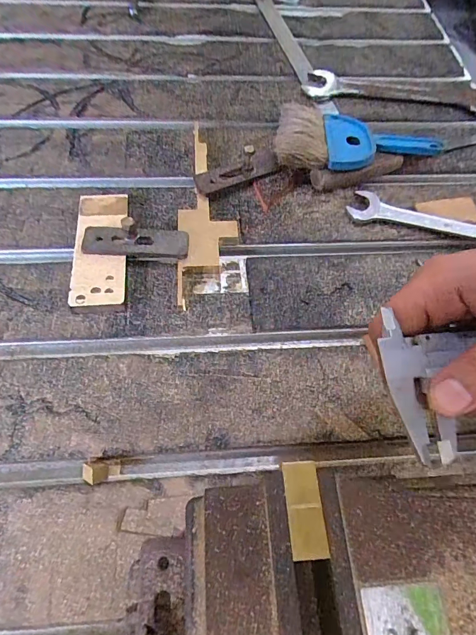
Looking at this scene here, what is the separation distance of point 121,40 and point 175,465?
59.9 centimetres

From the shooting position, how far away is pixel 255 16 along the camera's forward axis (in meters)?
0.60

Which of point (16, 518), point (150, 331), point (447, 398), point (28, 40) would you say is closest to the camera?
point (447, 398)

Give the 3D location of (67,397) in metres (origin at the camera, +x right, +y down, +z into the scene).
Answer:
(-0.136, 0.064, 0.307)

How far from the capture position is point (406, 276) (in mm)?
379

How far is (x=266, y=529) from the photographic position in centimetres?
17.6

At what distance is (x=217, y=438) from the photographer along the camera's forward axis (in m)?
0.30

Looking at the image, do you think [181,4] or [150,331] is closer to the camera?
[150,331]

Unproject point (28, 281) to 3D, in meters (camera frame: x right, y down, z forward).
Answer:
(-0.194, -0.033, 0.355)

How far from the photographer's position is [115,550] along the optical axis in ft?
0.85

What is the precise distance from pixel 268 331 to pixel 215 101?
33.7 cm

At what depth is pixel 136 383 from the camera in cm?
31.5

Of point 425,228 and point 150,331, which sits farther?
point 425,228

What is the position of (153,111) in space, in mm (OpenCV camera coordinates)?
(-107, -260, 482)

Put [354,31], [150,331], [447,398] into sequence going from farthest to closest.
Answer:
[354,31] > [150,331] > [447,398]

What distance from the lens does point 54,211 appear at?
39.5 centimetres

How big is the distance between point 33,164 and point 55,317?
0.21 m

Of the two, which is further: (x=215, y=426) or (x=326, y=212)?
(x=326, y=212)

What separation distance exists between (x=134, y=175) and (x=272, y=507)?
38.1 centimetres

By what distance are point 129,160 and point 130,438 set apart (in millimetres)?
313

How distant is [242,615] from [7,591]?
0.582 ft

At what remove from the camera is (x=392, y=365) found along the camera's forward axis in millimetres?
182

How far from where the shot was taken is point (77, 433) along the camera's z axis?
0.958ft
